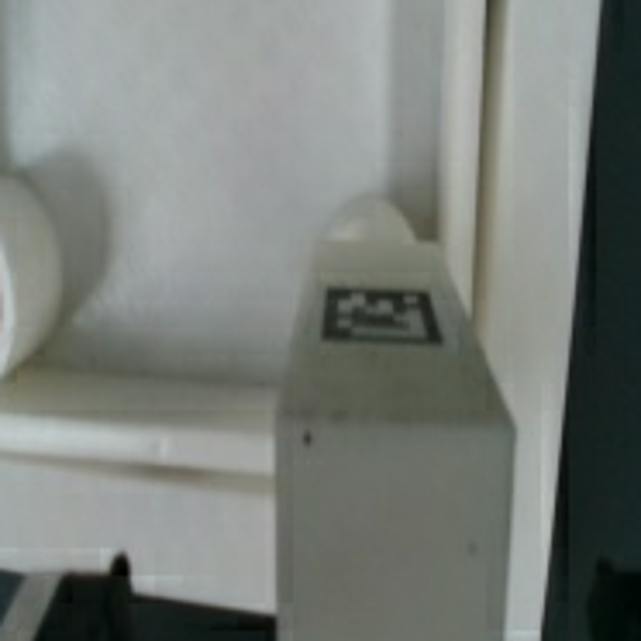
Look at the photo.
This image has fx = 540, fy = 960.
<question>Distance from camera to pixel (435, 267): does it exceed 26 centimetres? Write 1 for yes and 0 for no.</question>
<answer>0</answer>
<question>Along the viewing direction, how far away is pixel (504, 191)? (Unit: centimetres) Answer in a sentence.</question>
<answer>The distance between the lens and pixel (504, 191) is 13.5 centimetres.</answer>
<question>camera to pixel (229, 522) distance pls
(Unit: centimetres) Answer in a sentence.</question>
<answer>In this image, the depth of pixel (229, 522) is roughly 15.6 centimetres.</answer>
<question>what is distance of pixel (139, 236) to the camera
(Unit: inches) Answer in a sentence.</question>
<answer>The distance from the camera to pixel (139, 236) is 6.8 inches.</answer>
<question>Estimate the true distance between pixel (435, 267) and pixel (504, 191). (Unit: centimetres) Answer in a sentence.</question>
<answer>The straight-line distance between pixel (435, 267) and pixel (504, 191) is 3.1 centimetres.</answer>
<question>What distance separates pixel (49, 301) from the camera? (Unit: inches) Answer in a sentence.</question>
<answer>The camera sees pixel (49, 301) at a depth of 6.7 inches.</answer>
